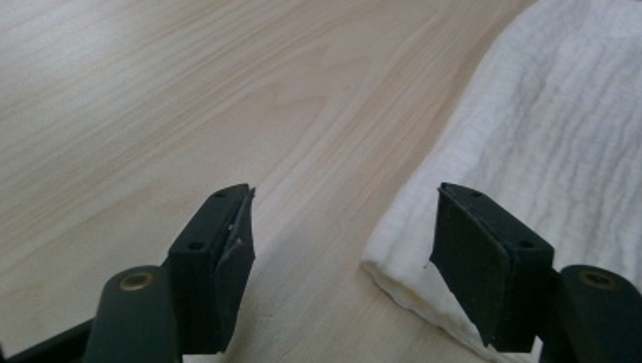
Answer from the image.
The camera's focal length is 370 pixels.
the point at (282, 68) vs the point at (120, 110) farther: The point at (282, 68)
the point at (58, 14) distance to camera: 17cm
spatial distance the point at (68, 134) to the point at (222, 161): 6cm
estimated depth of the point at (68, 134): 14cm
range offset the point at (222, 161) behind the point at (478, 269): 7cm
